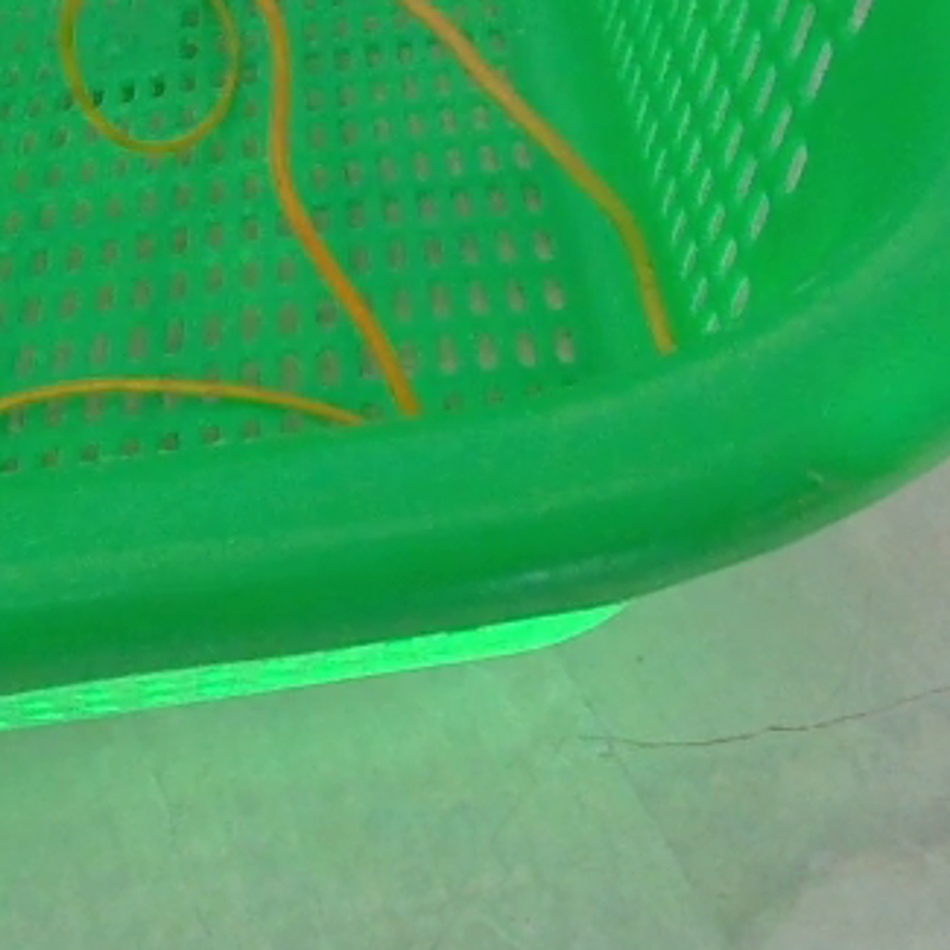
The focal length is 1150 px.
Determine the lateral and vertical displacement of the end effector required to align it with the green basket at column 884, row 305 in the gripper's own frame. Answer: right: 1.0 inches; up: 1.5 inches
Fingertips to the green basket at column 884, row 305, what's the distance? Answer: 1.9 inches
